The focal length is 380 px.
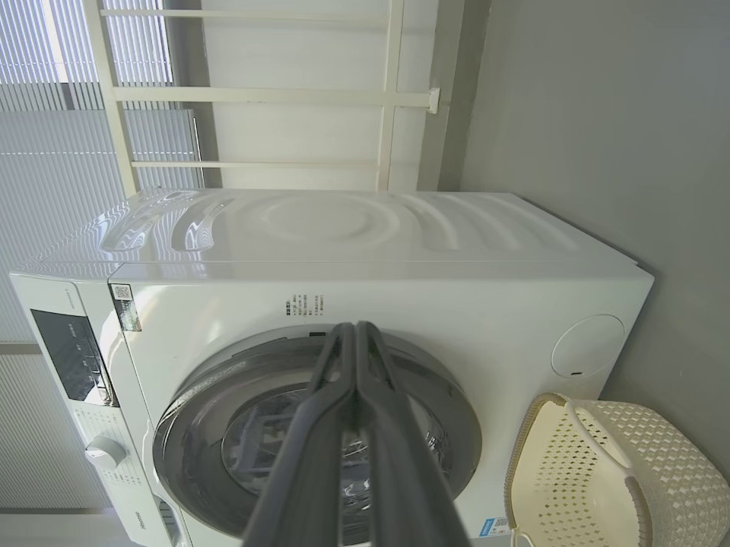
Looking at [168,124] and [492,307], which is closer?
[492,307]

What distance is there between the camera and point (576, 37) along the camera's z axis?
26.40 inches

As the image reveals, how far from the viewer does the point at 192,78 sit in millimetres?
996

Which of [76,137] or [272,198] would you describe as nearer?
[272,198]

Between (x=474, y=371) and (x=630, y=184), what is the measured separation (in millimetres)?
355

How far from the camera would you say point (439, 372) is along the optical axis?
0.46m

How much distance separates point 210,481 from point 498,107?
1.01 m

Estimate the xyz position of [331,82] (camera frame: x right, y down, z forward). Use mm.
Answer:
(-92, -541, 1056)

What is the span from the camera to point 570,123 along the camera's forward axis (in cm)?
69.5

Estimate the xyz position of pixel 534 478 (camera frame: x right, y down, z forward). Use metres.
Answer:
(0.272, 0.328, 0.608)

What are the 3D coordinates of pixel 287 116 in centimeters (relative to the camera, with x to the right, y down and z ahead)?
(-21.8, -44.7, 105.7)

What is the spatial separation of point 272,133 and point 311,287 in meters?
0.80

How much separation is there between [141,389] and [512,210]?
0.63 m

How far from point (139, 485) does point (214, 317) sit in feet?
1.16

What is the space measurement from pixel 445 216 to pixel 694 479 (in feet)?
1.40

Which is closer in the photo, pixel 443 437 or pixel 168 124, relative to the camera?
pixel 443 437

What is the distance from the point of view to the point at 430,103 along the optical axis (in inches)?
42.98

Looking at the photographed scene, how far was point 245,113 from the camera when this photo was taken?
104.3 centimetres

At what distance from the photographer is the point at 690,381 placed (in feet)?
1.52

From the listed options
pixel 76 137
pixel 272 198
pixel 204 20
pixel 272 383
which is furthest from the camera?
pixel 76 137

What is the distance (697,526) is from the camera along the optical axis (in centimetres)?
35.8

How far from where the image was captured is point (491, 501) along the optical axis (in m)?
0.66

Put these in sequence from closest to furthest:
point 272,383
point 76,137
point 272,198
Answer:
point 272,383, point 272,198, point 76,137
